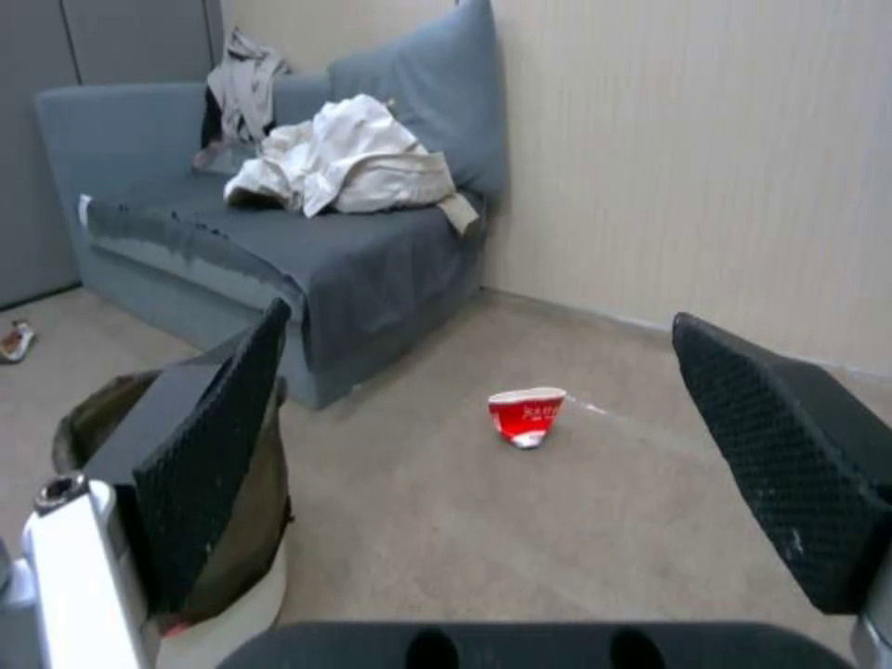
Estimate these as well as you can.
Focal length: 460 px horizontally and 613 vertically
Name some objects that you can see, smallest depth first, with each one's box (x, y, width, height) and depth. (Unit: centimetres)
brown trash bin: [52, 371, 239, 258], 56.0 cm
red paper cup: [489, 387, 78, 62], 91.8 cm
gray cloth: [87, 175, 398, 196], 98.5 cm
white jacket: [224, 95, 255, 138], 118.1 cm
gray sofa: [36, 0, 469, 408], 125.6 cm
gray cloth: [328, 0, 178, 198], 132.3 cm
gray cloth: [207, 28, 82, 113], 176.8 cm

